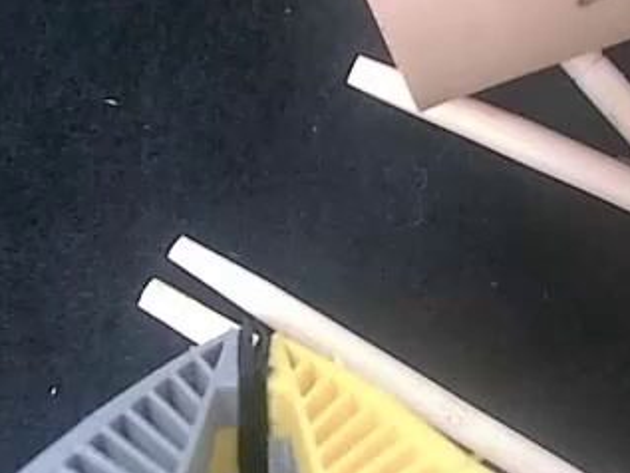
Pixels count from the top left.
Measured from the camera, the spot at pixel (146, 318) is 135mm away.
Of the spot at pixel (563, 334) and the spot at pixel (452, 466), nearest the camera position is the spot at pixel (452, 466).
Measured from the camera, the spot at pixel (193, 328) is 132mm away.
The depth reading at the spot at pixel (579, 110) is 136mm.
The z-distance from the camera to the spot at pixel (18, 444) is 135mm.
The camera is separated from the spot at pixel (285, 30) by 137mm.
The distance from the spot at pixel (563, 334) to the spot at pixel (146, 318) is 62mm.
